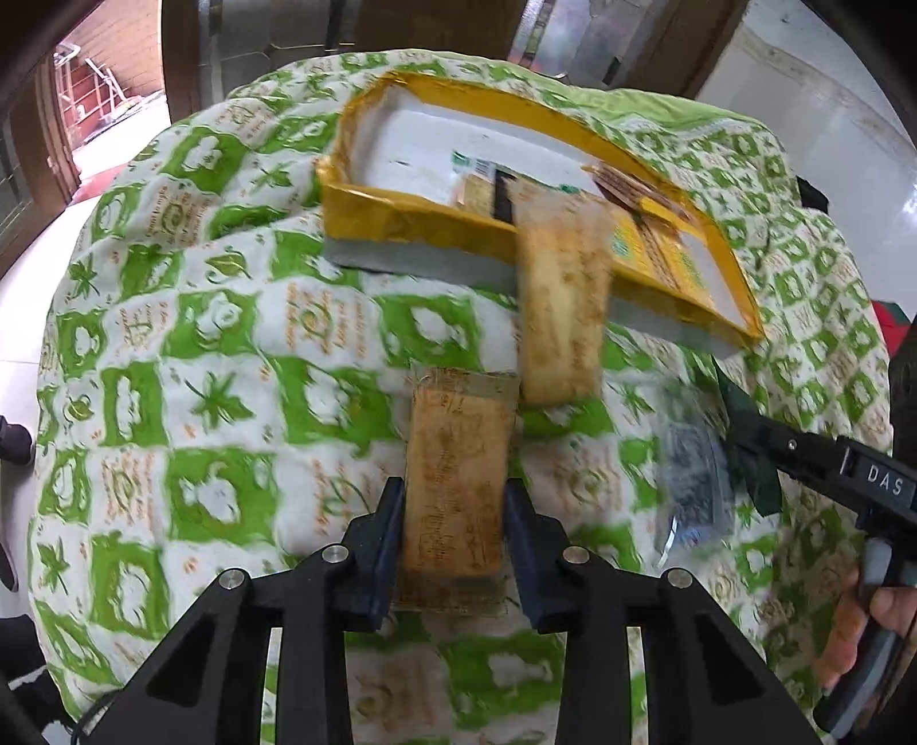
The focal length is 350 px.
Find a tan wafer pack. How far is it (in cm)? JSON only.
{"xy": [456, 476], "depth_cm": 11.0}
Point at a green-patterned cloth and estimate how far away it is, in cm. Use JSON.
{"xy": [189, 344], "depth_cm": 11.0}
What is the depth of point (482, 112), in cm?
21.2
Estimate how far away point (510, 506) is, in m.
0.100
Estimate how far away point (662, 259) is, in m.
0.203
